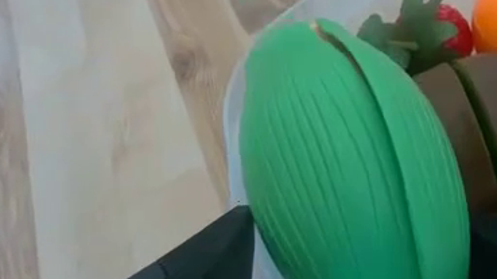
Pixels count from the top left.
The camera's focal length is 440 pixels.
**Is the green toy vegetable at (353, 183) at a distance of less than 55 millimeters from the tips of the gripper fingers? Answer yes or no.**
Yes.

